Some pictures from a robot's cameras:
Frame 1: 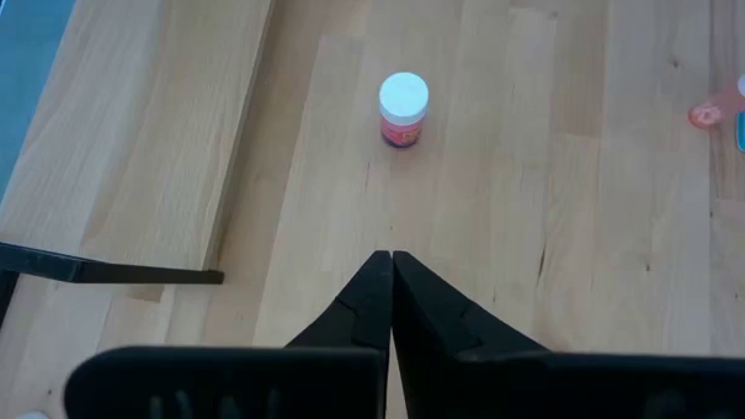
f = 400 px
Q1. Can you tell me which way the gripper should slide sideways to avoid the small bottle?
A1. Left.

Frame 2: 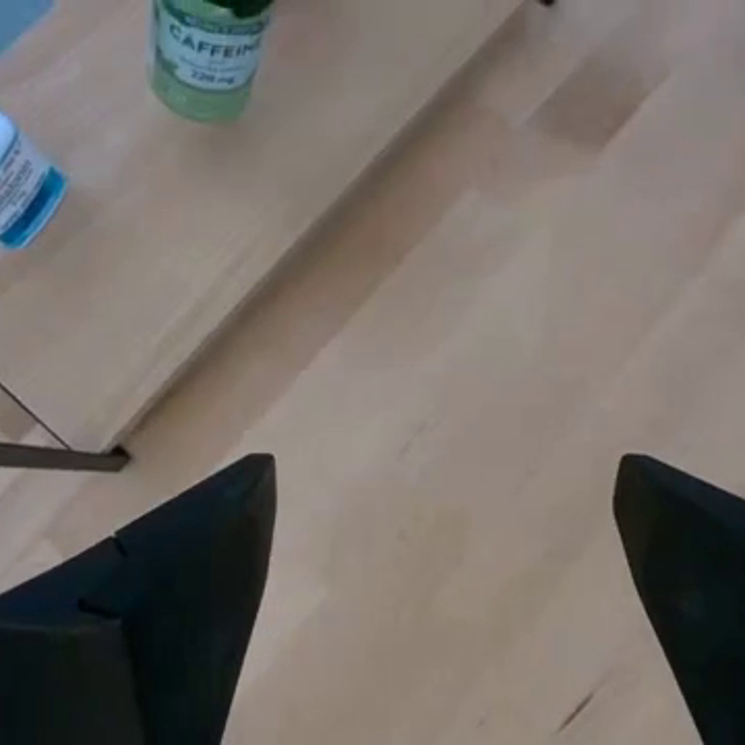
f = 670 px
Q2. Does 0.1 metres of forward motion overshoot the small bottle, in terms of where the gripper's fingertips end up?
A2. No.

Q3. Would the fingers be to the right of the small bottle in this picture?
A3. Yes.

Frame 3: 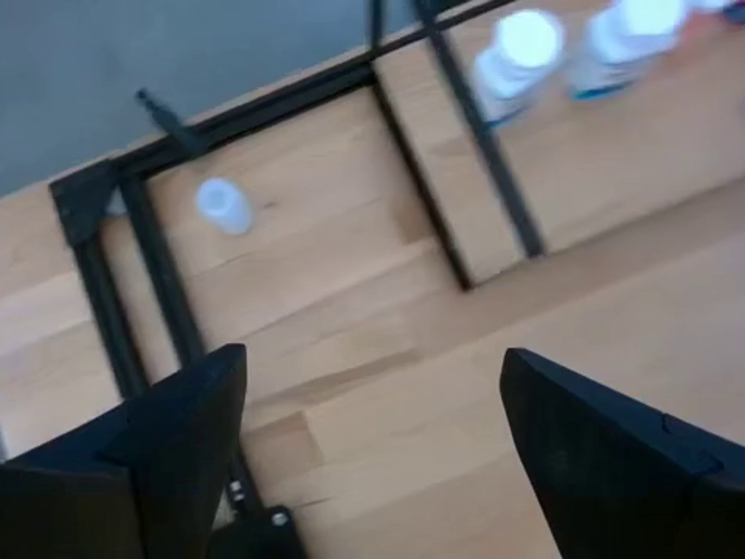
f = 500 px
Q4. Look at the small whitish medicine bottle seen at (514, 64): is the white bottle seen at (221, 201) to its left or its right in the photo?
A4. Left.

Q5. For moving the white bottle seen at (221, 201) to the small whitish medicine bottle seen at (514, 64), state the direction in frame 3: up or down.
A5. Up.

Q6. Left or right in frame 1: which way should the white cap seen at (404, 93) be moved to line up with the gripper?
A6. Left.

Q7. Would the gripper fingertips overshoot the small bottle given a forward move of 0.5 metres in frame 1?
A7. Yes.

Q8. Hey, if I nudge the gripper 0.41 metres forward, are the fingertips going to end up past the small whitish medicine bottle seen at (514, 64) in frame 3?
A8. Yes.

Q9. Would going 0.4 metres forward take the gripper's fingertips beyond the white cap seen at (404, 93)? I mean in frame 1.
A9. Yes.

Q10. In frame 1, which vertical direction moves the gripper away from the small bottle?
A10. Down.

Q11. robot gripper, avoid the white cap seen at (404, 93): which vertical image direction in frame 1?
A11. Down.

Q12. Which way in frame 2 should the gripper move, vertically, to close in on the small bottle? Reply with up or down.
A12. Up.

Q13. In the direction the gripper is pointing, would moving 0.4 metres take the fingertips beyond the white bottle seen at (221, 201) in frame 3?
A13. Yes.

